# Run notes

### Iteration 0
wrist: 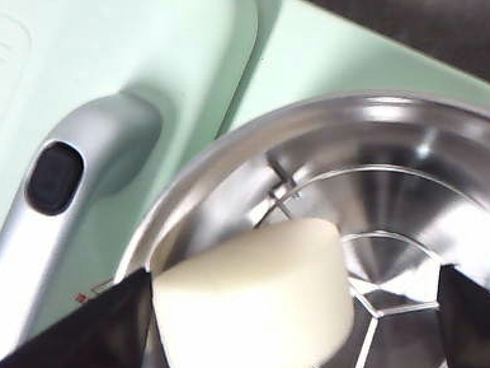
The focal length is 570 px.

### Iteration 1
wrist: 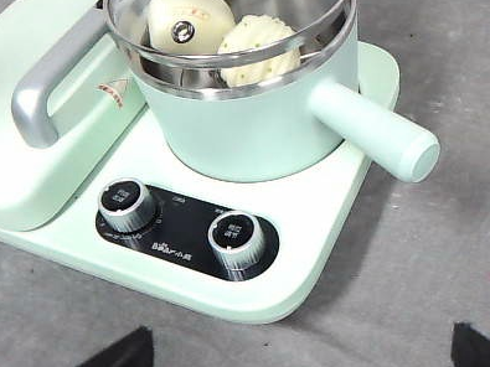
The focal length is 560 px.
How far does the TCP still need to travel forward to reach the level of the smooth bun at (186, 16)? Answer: 28.9 cm
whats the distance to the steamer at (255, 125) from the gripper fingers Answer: 23.7 cm
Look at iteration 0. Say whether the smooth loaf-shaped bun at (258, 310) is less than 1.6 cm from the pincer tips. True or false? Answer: false
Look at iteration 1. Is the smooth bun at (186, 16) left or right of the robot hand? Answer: left
